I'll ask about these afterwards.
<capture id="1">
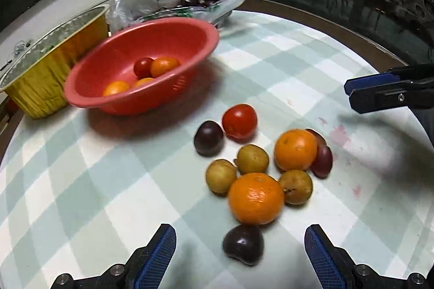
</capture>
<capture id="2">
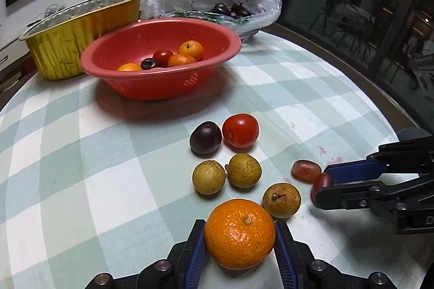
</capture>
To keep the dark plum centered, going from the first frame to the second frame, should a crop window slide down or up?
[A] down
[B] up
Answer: B
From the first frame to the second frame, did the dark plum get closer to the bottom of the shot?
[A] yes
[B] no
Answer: B
